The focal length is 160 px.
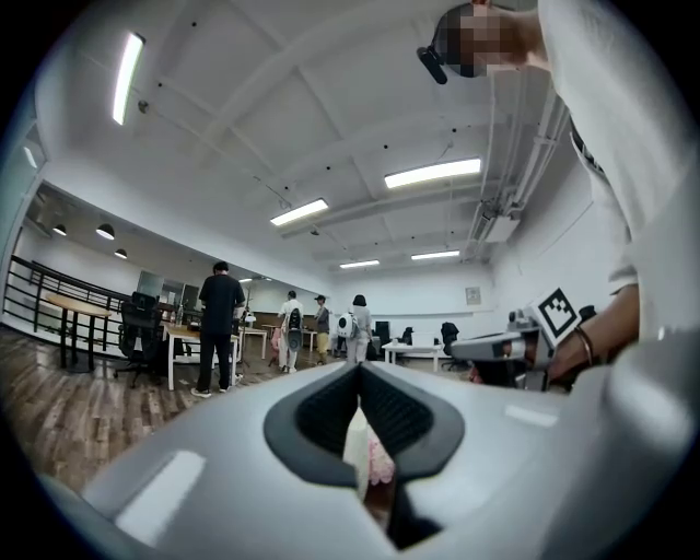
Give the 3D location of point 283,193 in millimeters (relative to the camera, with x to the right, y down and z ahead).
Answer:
(-1452, -1807, 3079)

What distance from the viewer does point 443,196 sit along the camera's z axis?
266.9cm

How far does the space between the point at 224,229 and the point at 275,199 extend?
1.253 m

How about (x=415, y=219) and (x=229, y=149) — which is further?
(x=415, y=219)

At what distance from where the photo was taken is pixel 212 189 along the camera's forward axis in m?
2.538

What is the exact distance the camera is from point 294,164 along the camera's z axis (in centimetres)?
245.6

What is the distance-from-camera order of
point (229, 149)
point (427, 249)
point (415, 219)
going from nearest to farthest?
point (229, 149) < point (415, 219) < point (427, 249)

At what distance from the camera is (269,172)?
102.11 inches

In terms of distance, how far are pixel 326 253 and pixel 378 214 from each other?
8.321 feet

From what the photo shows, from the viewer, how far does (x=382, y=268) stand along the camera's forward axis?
5.452 meters

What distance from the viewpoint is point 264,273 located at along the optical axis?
3.803 meters

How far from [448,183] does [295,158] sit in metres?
2.723

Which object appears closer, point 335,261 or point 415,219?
point 415,219

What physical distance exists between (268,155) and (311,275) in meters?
3.663

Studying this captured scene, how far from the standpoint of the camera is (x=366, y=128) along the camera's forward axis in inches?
73.10

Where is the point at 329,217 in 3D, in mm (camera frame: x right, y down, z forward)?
(-522, -1384, 3519)

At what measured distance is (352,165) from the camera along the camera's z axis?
2.492 m
